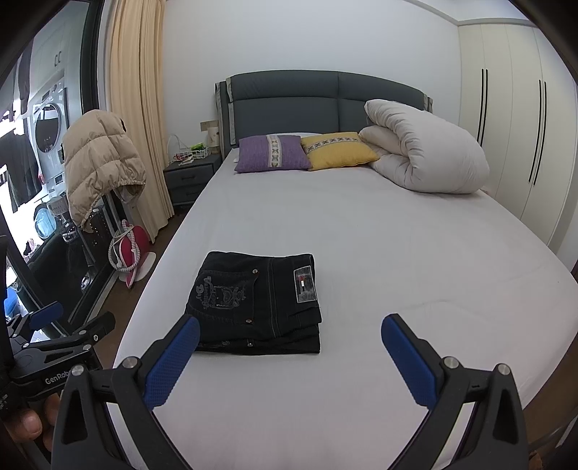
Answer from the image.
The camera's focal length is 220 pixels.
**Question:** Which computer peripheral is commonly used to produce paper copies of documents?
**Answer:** A printer

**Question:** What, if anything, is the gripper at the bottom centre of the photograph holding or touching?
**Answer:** The gripper is open and does not appear to be holding anything.

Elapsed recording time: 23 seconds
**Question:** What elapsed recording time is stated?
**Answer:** The stated elapsed recording time is 23 seconds.

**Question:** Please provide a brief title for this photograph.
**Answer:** Folded dark garment on a bed

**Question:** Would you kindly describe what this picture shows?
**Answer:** A bedroom is seen from behind a pair of gripper fingers with blue pads, with a folded black garment on a white-sheeted bed, two cushions and a rolled white duvet near a grey headboard, and pale wardrobes to the right.

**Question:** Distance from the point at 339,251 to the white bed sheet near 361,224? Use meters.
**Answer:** Approximately 0.173 meters.

